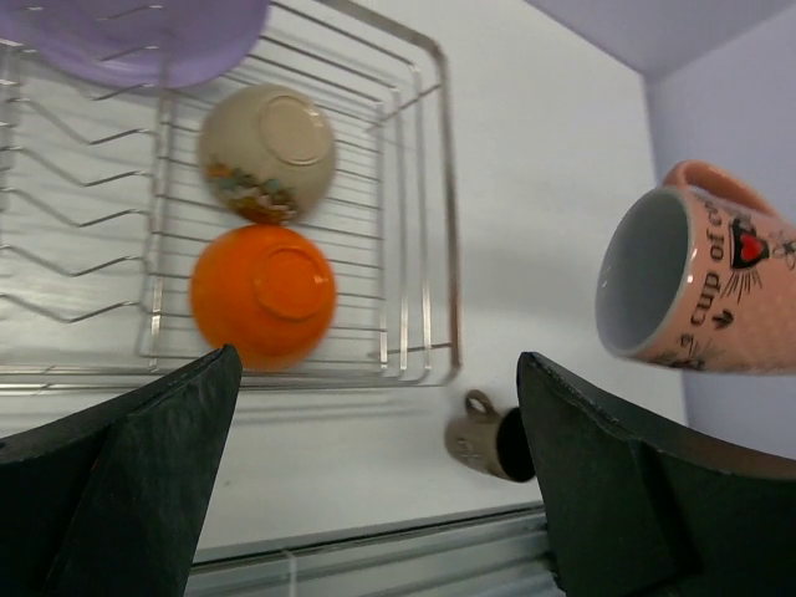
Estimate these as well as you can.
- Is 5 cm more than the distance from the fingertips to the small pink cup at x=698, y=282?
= No.
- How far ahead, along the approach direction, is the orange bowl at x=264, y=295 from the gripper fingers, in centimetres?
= 13.4
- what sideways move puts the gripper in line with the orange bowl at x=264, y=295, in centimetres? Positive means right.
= -8.7
